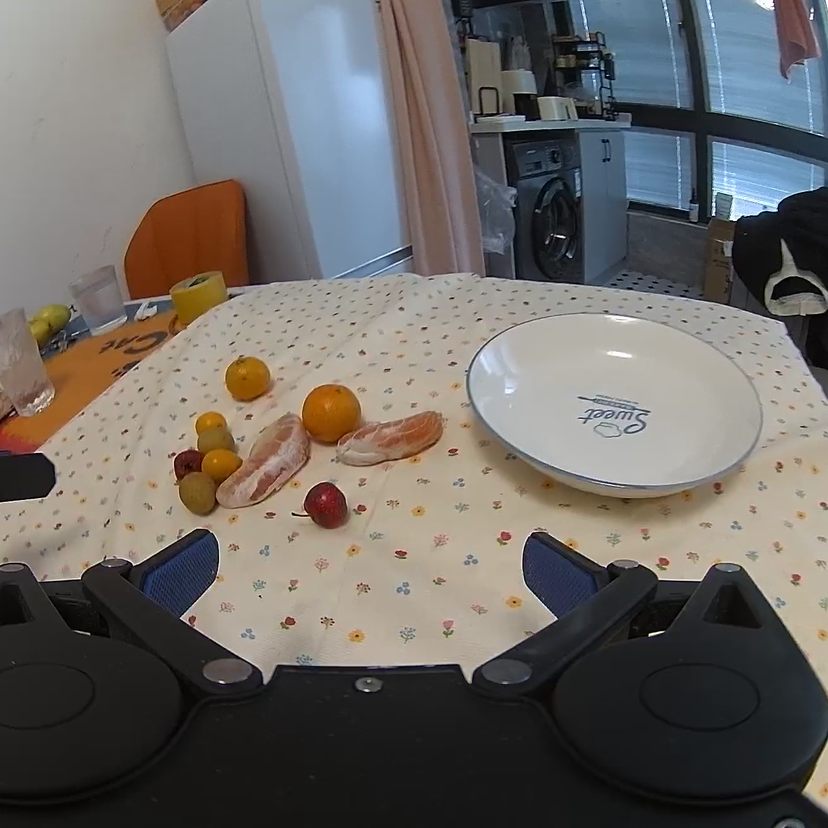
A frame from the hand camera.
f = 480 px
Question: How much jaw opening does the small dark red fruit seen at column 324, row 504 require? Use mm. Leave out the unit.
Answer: 26

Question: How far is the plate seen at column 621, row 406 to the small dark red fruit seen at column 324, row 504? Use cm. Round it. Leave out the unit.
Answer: 22

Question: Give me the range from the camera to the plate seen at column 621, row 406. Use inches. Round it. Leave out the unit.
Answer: 12

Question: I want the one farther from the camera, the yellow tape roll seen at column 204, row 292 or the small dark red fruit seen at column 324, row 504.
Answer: yellow tape roll

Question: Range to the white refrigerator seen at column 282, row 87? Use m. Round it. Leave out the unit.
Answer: 0.86

